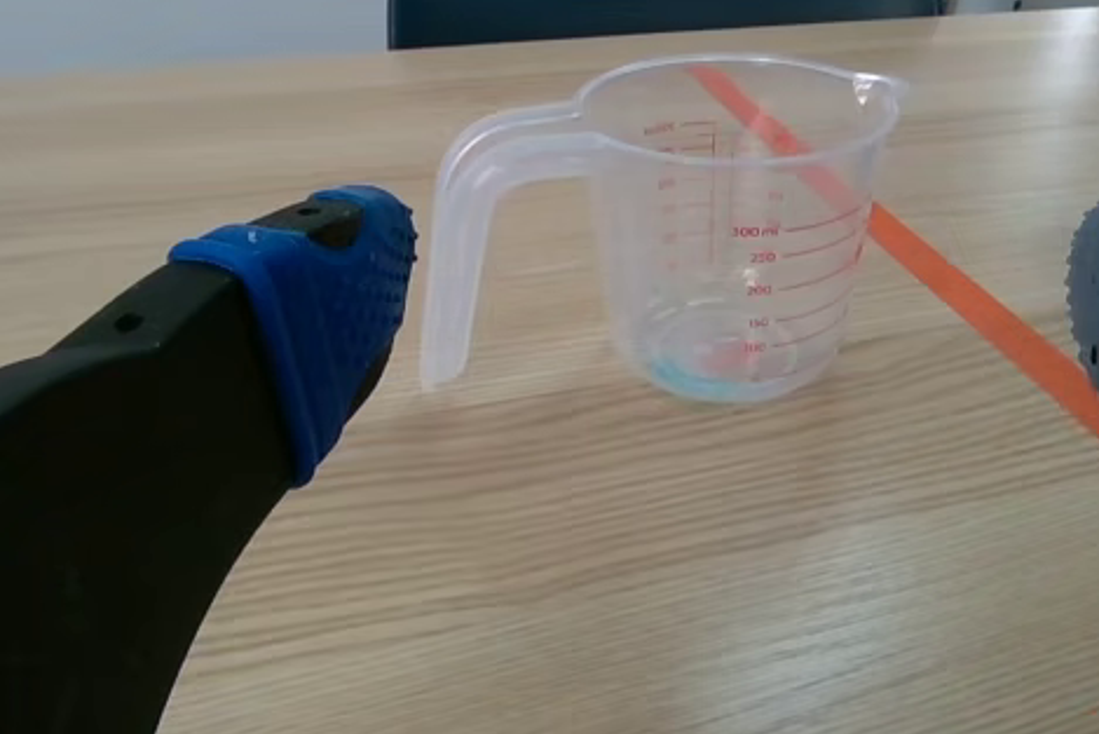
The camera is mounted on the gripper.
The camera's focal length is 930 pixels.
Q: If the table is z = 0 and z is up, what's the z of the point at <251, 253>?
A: Its height is 132mm.
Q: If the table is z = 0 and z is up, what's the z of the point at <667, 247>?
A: Its height is 58mm.
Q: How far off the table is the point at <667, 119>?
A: It's 71mm up.
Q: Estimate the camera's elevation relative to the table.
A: It's 175mm up.
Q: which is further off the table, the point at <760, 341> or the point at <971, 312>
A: It's the point at <760, 341>.
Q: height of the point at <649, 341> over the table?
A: It's 20mm up.
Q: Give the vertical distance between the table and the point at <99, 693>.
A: It's 111mm up.
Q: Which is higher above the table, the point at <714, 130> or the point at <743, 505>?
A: It's the point at <714, 130>.
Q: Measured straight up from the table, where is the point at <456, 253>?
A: It's 50mm up.
